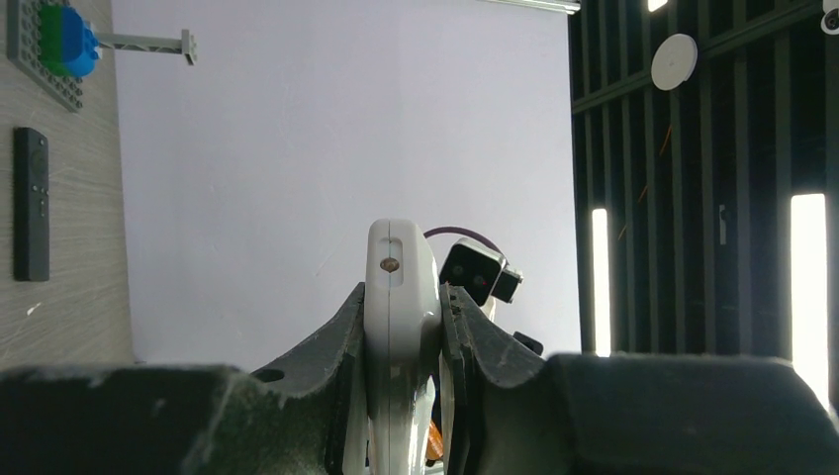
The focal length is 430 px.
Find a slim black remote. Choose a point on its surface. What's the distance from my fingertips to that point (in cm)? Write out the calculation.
Where the fingertips would meet: at (410, 291), depth ≈ 14.9 cm
Slim black remote: at (30, 142), depth ≈ 41.2 cm
Forward = object depth - fingertip depth = 41.2 - 14.9 = 26.3 cm
Right of the fingertips ≈ -37.6 cm
Down from the fingertips ≈ -11.1 cm
Distance = sqrt(forward^2 + right^2 + down^2) = sqrt(26.3^2 + (-37.6)^2 + (-11.1)^2) = 47.2 cm
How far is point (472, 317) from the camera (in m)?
0.108
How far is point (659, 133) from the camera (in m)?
2.313
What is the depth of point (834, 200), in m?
1.561
